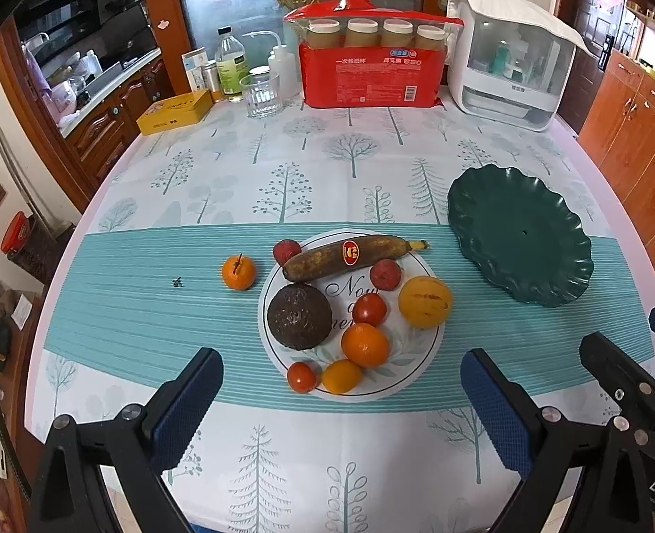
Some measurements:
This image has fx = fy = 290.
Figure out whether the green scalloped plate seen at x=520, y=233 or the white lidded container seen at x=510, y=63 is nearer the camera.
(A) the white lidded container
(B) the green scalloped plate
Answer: B
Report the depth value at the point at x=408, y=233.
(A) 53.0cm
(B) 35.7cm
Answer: B
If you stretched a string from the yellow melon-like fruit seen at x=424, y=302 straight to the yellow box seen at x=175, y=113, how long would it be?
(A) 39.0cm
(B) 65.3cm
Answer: B
